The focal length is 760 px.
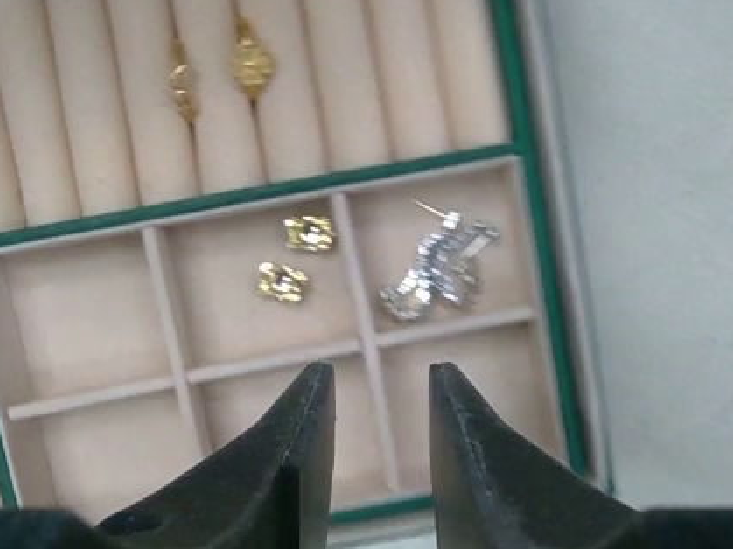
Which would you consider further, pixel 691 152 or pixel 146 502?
pixel 691 152

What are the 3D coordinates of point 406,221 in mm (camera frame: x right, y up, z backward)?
(11, 14, -205)

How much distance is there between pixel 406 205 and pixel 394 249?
0.040 ft

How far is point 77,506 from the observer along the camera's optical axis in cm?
20.4

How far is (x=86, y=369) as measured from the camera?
0.673 ft

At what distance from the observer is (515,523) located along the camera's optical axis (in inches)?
2.82

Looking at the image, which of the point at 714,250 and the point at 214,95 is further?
the point at 714,250

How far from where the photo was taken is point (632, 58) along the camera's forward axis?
0.823 feet

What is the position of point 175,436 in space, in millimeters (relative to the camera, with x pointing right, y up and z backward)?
(-52, -44, -206)

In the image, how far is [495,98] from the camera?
194 mm

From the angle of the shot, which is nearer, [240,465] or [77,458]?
[240,465]

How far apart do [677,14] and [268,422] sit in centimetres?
21.2

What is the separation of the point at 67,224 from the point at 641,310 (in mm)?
180

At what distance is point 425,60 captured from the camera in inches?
7.66

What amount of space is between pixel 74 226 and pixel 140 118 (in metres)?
0.032

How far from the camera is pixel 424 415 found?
207mm

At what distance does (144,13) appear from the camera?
193 millimetres
